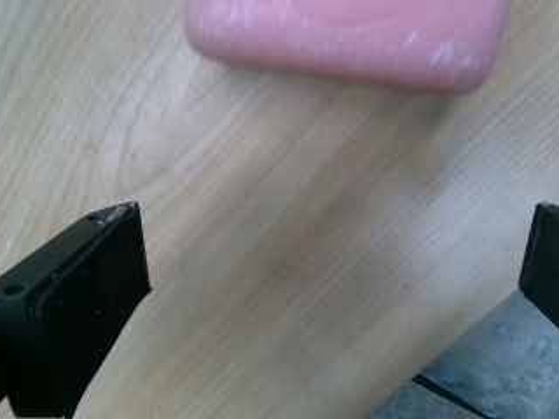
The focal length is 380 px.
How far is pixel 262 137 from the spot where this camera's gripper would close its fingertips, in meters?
0.034

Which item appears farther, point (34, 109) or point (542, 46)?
point (34, 109)

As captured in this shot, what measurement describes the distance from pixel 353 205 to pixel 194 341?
8.0 cm

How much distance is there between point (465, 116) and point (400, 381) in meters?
0.099

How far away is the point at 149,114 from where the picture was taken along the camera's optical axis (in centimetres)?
12.5

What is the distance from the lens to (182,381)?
0.151 meters

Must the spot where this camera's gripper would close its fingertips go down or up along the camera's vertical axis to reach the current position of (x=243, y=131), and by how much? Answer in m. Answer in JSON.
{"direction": "up", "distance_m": 0.027}

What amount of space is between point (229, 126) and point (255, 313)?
6.8 centimetres

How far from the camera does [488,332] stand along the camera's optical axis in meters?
0.183

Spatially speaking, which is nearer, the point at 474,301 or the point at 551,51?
the point at 551,51

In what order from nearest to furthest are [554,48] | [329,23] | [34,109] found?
[329,23] < [554,48] < [34,109]

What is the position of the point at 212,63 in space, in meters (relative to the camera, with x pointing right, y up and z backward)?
(-0.021, 0.046, -0.119)

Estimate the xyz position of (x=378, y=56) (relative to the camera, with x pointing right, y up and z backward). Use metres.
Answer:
(0.023, 0.035, -0.087)

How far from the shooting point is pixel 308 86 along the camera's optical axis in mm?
118

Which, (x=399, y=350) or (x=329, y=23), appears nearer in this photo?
(x=329, y=23)

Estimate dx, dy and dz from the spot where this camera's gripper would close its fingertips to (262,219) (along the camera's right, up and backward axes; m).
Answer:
(-0.020, -0.001, -0.020)

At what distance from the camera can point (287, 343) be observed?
5.60 inches

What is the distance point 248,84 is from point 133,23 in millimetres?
40

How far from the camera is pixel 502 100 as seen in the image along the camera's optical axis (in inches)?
4.46

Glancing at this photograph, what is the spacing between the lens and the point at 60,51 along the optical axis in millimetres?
123

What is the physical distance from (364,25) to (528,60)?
0.200ft

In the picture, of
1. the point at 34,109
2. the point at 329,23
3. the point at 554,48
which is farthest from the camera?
the point at 34,109

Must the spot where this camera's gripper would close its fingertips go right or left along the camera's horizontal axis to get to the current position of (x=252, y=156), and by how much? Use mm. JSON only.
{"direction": "left", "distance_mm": 23}

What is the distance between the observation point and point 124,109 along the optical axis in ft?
0.412

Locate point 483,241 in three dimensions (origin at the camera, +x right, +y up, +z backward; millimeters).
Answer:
(69, -11, -125)

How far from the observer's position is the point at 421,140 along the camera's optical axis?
0.119m
